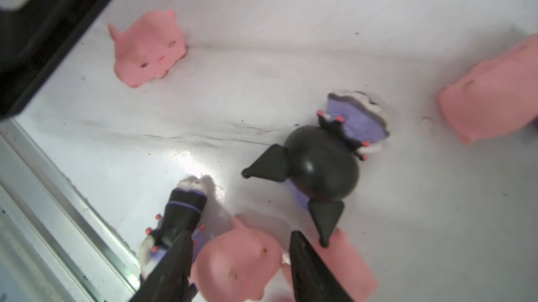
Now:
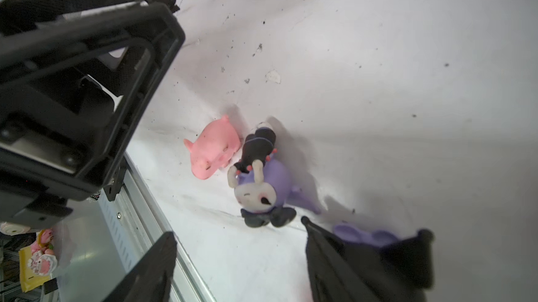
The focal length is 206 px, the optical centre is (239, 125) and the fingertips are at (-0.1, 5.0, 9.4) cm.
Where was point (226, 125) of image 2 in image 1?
[172, 21]
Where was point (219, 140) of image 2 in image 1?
[162, 34]
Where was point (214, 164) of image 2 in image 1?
[151, 63]
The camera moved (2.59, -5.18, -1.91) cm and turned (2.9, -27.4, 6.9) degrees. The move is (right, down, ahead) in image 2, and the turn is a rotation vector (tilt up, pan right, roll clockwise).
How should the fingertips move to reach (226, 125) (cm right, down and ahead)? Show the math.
In image 1: (172, 21)
Lens distortion: small
Corrected for the turn = (172, 21) rotated by (-2.9, 27.4, -6.9) degrees = (263, 41)
Disparity in y = 41 − 125 = -84 px
Pixels from centre = 41 − 125 = -84 px
Depth = (focal length × move down − pixels from centre × move ahead) / disparity = (206 × (-5.18) − (-84) × (-1.91)) / (-84) = (-1067.08 − 160.44) / (-84) = -1227.52 / (-84) = 14.6 cm
Right of the camera = (x − centre x) × depth / focal length = (226 − 239) × 14.6 / 206 = -0.9 cm
Down from the camera = (y − centre y) × depth / focal length = (125 − 125) × 14.6 / 206 = 0.0 cm
Offset = (right, down, depth) − fingertips = (-0.9, 0.0, 14.6) − (-0.1, 5.0, 9.4) = (-0.8, -5.0, 5.2) cm
Is that point where the fingertips would close? no
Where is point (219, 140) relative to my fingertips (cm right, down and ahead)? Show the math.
In image 1: (162, 34)
Lens distortion: small
Corrected for the turn = (162, 34) rotated by (-2.9, 27.4, -6.9) degrees = (255, 55)
Disparity in y = 55 − 140 = -85 px
Pixels from centre = 55 − 125 = -70 px
Depth = (focal length × move down − pixels from centre × move ahead) / disparity = (206 × (-5.18) − (-70) × (-1.91)) / (-85) = (-1067.08 − 133.7) / (-85) = -1200.78 / (-85) = 14.1 cm
Right of the camera = (x − centre x) × depth / focal length = (219 − 239) × 14.1 / 206 = -1.4 cm
Down from the camera = (y − centre y) × depth / focal length = (140 − 125) × 14.1 / 206 = 1.0 cm
Offset = (right, down, depth) − fingertips = (-1.4, 1.0, 14.1) − (-0.1, 5.0, 9.4) = (-1.3, -4.0, 4.7) cm
Is that point where the fingertips would close? no
